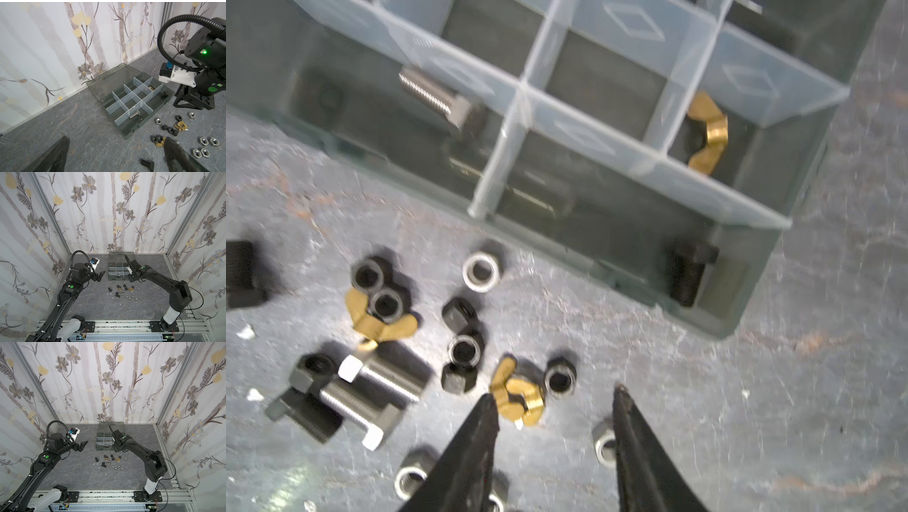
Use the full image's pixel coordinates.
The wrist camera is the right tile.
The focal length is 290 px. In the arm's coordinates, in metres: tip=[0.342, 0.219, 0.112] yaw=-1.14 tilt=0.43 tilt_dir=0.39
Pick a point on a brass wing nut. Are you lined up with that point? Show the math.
Brass wing nut: at (533, 399)
Where the gripper would land: (550, 323)
Error right in the picture ≈ -0.011 m
Error up in the picture ≈ -0.045 m
Picture right, in the arm's axes = (cos(yaw), sin(yaw)) = (cos(-1.14), sin(-1.14)) = (0.418, -0.909)
Picture up, in the arm's axes = (-sin(yaw), cos(yaw)) = (0.909, 0.418)
Move = error right · picture right + error up · picture up = -0.011 · (0.418, -0.909) + (-0.045) · (0.909, 0.418) = (-0.046, -0.009) m
New position = tip + move = (0.342, 0.219) + (-0.046, -0.009) = (0.296, 0.210) m
Distance to move = √((-0.046)² + (-0.009)²) = 0.047 m
Lined up (within 0.02 m)? 0.047 ≥ 0.02, so no
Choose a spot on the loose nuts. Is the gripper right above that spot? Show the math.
Loose nuts: at (481, 272)
Where the gripper would land: (550, 323)
Error right in the picture ≈ -0.048 m
Error up in the picture ≈ 0.033 m
Picture right, in the arm's axes = (cos(yaw), sin(yaw)) = (cos(-1.14), sin(-1.14)) = (0.418, -0.909)
Picture up, in the arm's axes = (-sin(yaw), cos(yaw)) = (0.909, 0.418)
Move = error right · picture right + error up · picture up = -0.048 · (0.418, -0.909) + 0.033 · (0.909, 0.418) = (0.010, 0.057) m
New position = tip + move = (0.342, 0.219) + (0.010, 0.057) = (0.352, 0.276) m
Distance to move = √(0.010² + 0.057²) = 0.058 m
Lined up (within 0.02 m)? 0.058 ≥ 0.02, so no
